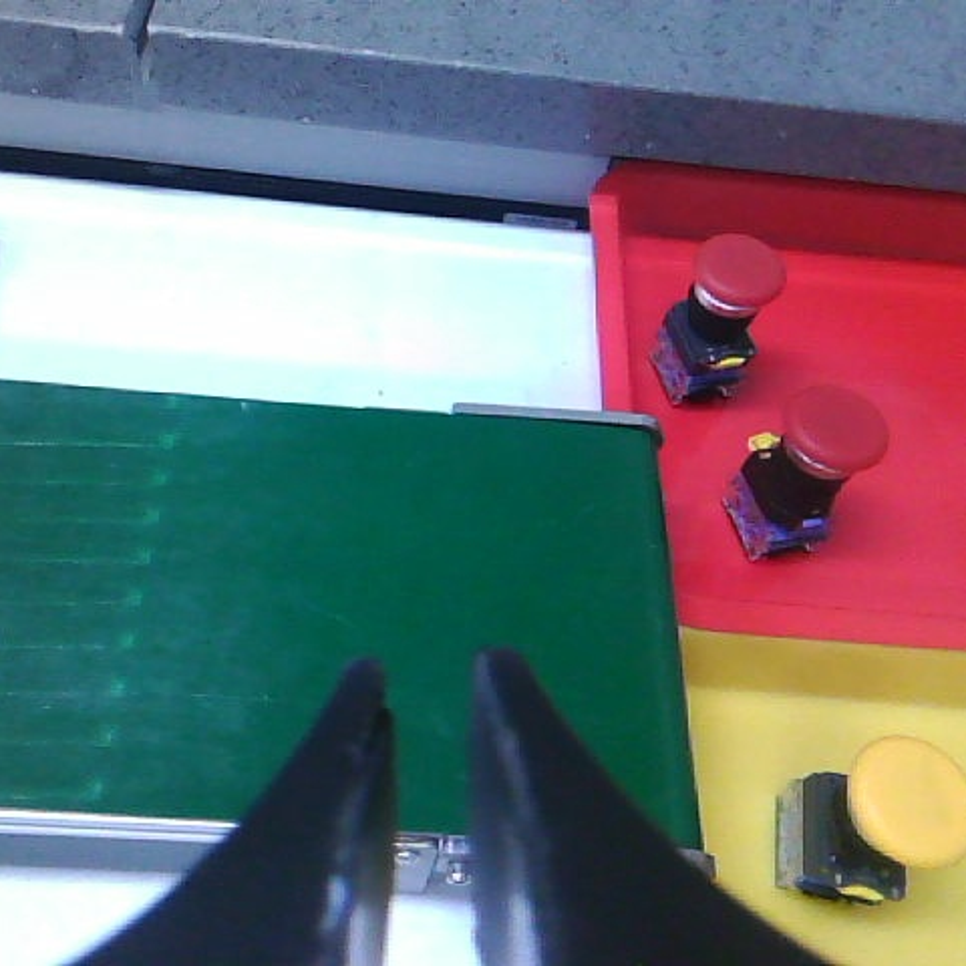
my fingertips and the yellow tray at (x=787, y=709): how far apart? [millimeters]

About 306 mm from the yellow tray at (x=787, y=709).

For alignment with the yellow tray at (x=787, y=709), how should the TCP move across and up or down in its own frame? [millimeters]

It's 134 mm right and 153 mm down.

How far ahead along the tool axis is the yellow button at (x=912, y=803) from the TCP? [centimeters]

Something like 14.2 cm.

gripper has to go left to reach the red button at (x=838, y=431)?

no

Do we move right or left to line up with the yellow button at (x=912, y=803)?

Right, as far as I can tell.

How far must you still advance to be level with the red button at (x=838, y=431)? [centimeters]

About 24.8 cm, forward only.

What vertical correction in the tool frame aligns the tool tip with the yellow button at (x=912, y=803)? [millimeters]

Move 126 mm down.

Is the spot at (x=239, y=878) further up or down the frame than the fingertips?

The spot at (x=239, y=878) is further down in the frame.

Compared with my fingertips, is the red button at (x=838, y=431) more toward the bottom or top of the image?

The red button at (x=838, y=431) is closer to the top edge than the fingertips.

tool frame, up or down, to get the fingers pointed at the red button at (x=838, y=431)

It's down in the gripper's frame.

